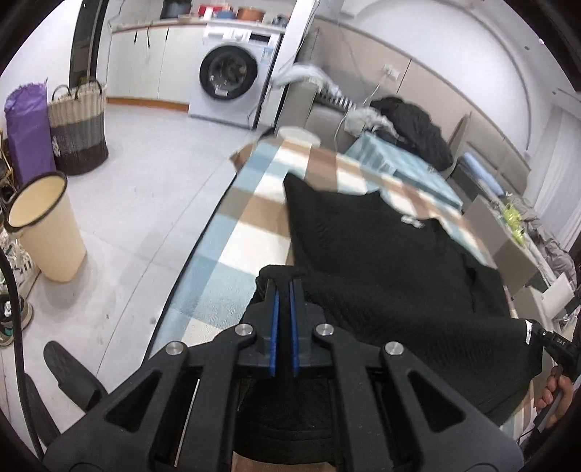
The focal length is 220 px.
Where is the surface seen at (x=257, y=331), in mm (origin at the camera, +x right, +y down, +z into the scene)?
(-10, 38, 79)

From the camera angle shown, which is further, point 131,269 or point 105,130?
point 105,130

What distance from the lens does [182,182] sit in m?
1.122

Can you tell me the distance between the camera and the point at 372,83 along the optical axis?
1.798 meters

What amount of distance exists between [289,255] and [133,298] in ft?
2.128

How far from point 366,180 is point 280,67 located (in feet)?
5.542

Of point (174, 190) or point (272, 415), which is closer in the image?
point (272, 415)

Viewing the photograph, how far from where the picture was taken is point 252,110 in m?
1.775

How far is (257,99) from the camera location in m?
1.708

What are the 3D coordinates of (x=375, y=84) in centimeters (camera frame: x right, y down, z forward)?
(93.1, -148.3, 180.2)

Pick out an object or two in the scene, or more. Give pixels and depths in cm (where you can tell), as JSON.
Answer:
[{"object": "woven basket", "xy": [78, 127]}, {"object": "washing machine", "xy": [231, 76], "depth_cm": 160.4}, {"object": "checked cloth", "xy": [251, 232], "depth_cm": 27.6}, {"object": "cream bin", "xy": [47, 232]}, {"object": "black knit garment", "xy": [381, 261], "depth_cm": 29.3}]

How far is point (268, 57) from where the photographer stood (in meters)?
1.413

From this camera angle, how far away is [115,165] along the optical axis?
1056 millimetres

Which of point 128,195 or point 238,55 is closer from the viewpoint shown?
point 128,195

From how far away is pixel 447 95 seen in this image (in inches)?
65.28

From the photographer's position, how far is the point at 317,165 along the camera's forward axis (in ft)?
1.599

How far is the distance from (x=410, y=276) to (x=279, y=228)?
0.668 ft

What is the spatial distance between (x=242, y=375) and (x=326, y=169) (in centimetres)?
47.4
